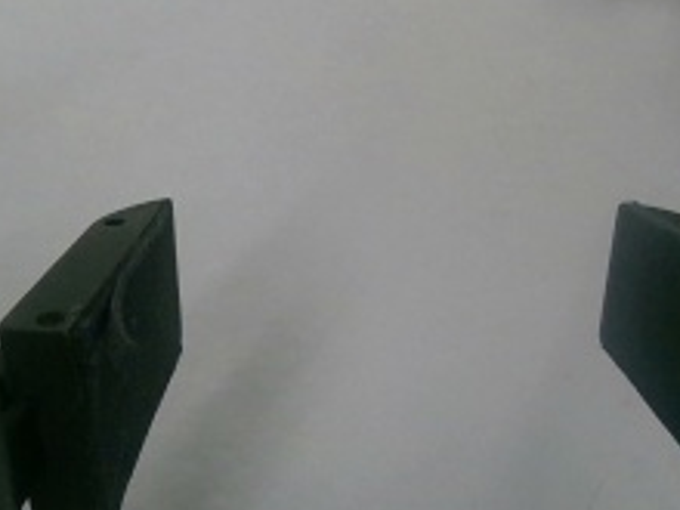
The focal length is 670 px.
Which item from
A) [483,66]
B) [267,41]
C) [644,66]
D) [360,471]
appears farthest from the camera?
[644,66]

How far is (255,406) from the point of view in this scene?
0.15 m

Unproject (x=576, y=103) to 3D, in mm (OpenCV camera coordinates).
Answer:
(85, -55, 243)

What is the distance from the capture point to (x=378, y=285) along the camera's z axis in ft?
0.59

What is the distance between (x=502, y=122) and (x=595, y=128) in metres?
0.04

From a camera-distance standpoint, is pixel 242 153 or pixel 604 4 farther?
pixel 604 4

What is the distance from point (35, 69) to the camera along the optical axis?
0.18 m

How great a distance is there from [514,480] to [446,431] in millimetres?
20

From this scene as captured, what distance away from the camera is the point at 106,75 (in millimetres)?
187

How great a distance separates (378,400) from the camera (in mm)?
165

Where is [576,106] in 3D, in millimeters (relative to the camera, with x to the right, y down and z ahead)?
(85, -54, 242)

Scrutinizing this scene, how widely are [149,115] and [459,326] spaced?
103 mm

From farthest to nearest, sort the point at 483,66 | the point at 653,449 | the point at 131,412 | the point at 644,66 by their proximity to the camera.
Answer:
the point at 644,66
the point at 483,66
the point at 653,449
the point at 131,412

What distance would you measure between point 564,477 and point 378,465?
4.9cm

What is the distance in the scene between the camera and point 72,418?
7.1cm

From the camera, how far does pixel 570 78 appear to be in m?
0.25

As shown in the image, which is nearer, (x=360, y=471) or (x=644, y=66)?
(x=360, y=471)

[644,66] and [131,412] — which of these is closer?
[131,412]

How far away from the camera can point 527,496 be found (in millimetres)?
165

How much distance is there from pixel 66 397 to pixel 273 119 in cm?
13.9

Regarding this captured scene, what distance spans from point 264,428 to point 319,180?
2.86 inches

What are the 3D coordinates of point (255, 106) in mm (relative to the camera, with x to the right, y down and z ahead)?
(-25, -44, 198)

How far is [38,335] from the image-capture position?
2.67 inches
